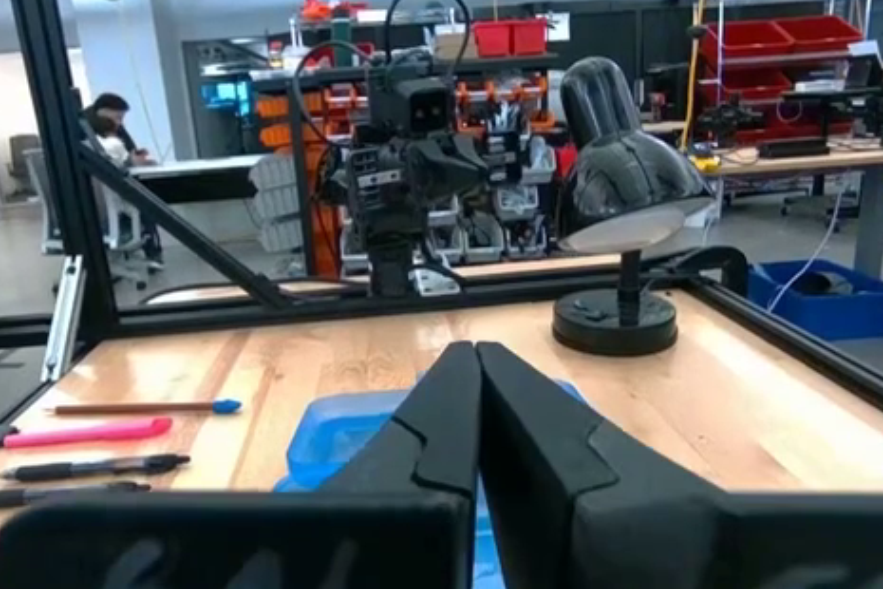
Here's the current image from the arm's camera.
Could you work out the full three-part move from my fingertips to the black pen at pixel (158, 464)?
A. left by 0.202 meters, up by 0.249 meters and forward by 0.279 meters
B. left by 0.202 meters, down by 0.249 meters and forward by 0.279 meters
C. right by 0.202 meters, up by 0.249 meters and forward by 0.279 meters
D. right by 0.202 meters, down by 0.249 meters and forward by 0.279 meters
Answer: B
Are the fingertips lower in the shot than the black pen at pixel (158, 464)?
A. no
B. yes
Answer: A
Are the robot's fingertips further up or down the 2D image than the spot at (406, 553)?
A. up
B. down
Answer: A
